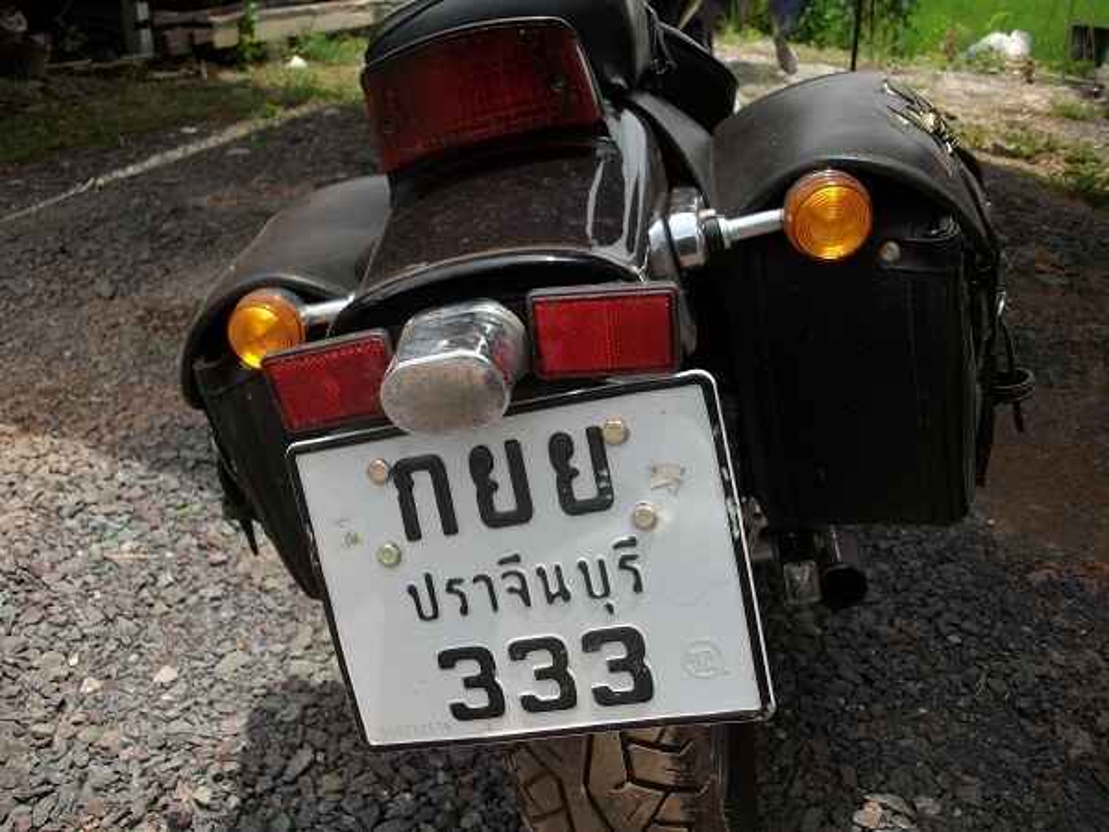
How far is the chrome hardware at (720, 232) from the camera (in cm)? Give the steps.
Endpoints: (666, 227), (784, 227)
Real size: about 6.8 cm
Size in pixels = 784 - 666 = 118 px
Focal length: about 1020 px
Depth = focal length * real size / size in pixels = 1020 * 6.8 / 118 = 58.8 cm
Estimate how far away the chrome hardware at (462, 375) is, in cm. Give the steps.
Endpoints: (386, 370), (526, 370)
Real size: about 6.4 cm
Size in pixels = 526 - 386 = 140 px
Depth = focal length * real size / size in pixels = 1020 * 6.4 / 140 = 46.6 cm
